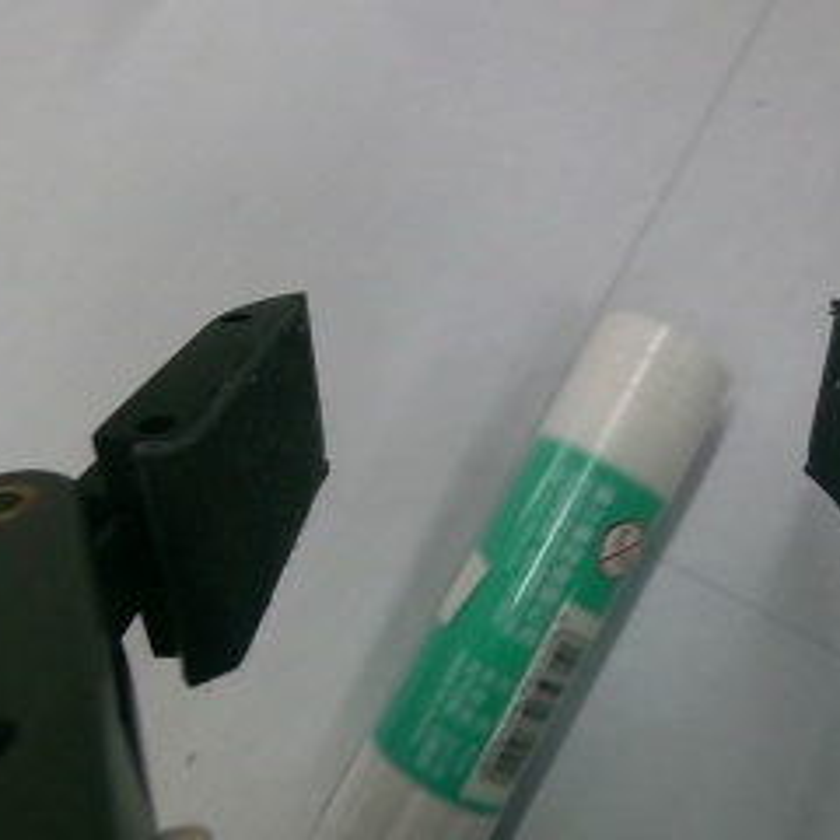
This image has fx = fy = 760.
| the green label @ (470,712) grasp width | 2.2 cm. |
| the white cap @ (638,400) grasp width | 2.6 cm. |
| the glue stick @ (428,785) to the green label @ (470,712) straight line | 1.3 cm. |
